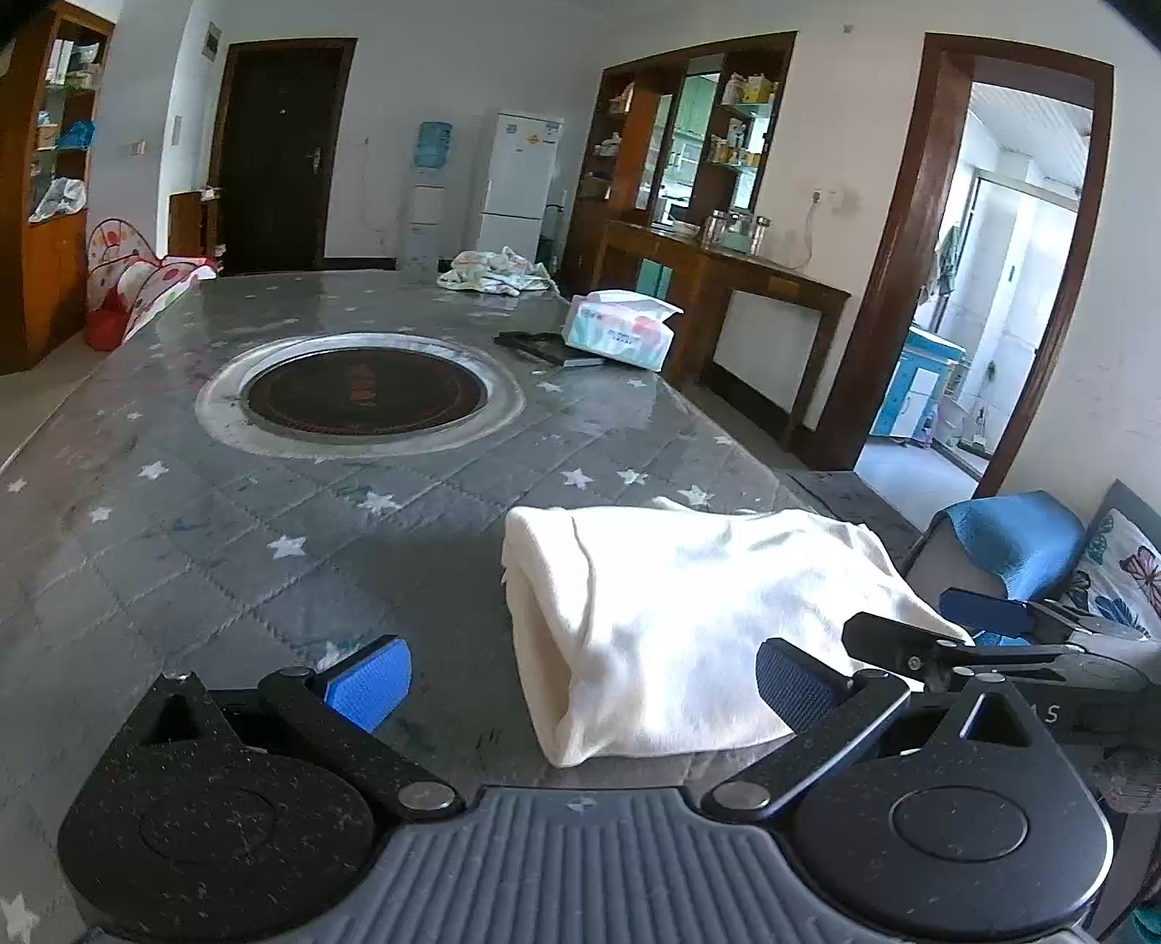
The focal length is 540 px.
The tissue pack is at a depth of 23.5 in.
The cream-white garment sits 9.4 in from the camera.
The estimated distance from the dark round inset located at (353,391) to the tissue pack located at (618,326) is 12.1 in.
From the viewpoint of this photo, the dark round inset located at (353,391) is 17.8 in away.
